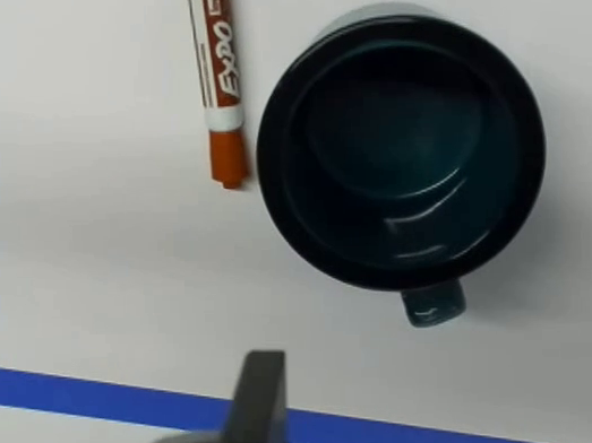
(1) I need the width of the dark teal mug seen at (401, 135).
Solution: Maybe 105 millimeters.
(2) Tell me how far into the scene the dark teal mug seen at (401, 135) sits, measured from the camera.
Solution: 359 millimeters, roughly.
